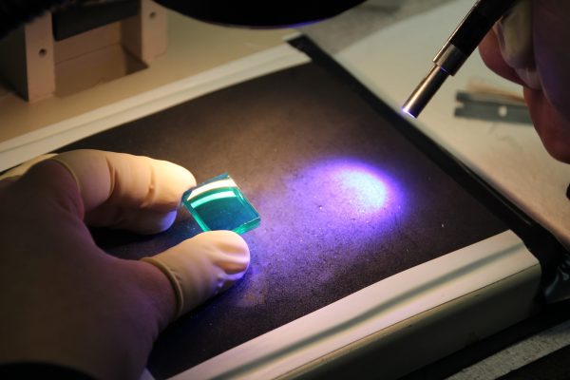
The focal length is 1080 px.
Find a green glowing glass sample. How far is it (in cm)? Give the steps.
Location: (220, 206)
Edge pixels: (185, 192), (259, 221)
Span in the image = √((259 − 185)² + (221 − 192)²) = 79 px
Real span ≈ 2.3 cm
Distance from the camera = focal length × real span ÷ span in the image = 1080 × 2.3 ÷ 79 = 31.4 cm
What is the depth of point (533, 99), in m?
0.324
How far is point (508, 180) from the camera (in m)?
0.343
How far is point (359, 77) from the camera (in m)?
0.381
